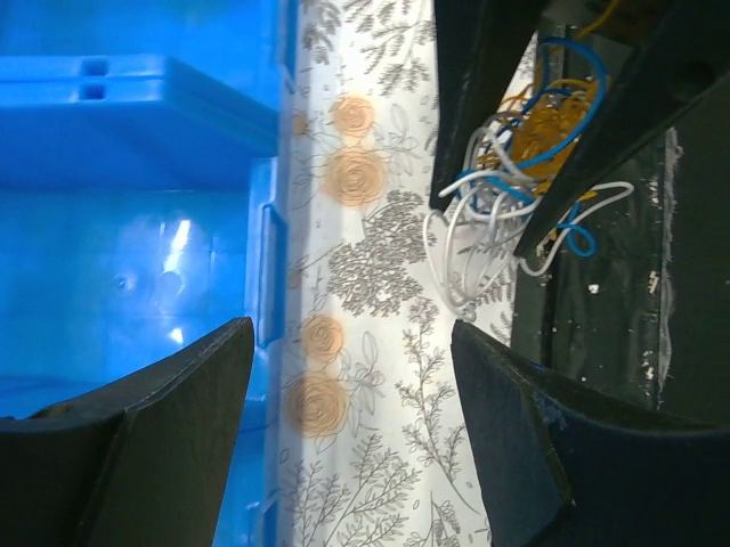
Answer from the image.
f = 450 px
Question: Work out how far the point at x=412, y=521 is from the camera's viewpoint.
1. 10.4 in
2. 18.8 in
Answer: 1

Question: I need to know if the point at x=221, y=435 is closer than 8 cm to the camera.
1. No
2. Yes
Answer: 1

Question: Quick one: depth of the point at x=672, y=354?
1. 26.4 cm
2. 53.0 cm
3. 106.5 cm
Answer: 1

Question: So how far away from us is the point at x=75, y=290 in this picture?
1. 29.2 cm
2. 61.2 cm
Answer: 1

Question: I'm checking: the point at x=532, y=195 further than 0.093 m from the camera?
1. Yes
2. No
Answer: 1

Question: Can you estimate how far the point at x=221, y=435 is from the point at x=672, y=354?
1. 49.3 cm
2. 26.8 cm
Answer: 2

